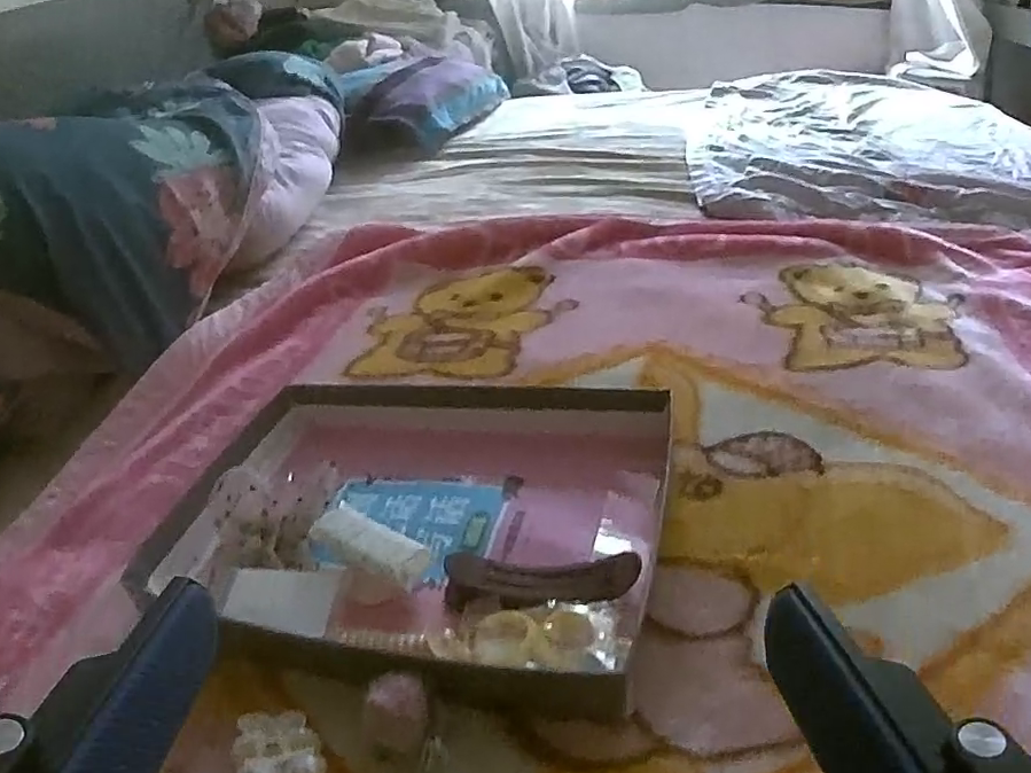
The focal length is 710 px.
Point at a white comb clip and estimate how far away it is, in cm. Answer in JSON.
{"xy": [370, 545], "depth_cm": 37.6}
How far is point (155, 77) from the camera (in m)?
1.68
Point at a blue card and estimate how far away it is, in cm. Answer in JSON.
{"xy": [428, 516], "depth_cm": 44.1}
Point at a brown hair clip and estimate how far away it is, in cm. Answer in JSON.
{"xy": [554, 582], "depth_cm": 36.4}
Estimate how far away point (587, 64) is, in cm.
244.7
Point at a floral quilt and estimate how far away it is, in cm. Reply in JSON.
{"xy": [84, 207], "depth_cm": 57.6}
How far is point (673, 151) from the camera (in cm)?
112.3
